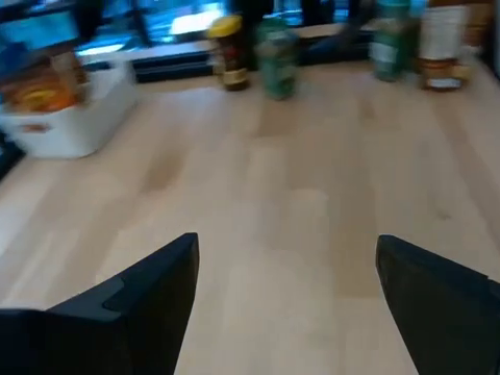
The up/down offset of the green-lidded jar at pixel (277, 38) from the tool axis, in the gripper frame, is 9.5 cm up.
The axial distance from the jaws to the green-lidded jar at pixel (277, 38) is 40.6 cm.
